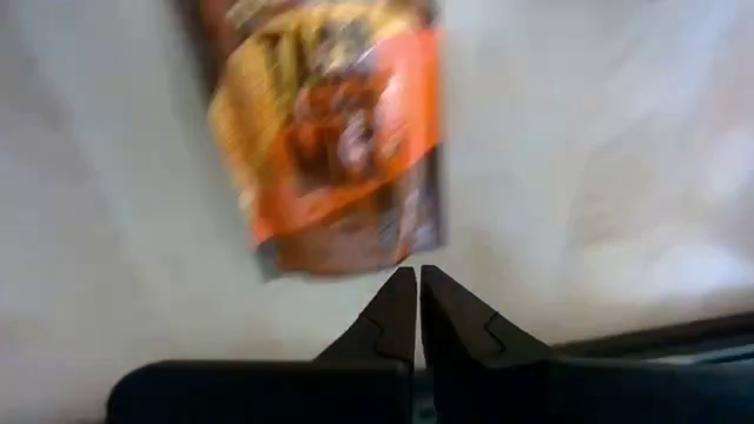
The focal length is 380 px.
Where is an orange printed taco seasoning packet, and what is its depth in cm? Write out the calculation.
Position in the image: (325, 105)
Endpoints: (215, 138), (438, 134)
Apparent size = √((438 - 215)² + (138 - 134)²) = 223 px
True size ≈ 7.5 cm
Distance from the camera = focal length · true size / apparent size = 380 · 7.5 / 223 = 12.8 cm
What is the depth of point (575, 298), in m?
0.20
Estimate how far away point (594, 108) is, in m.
0.15
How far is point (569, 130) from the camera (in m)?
0.15
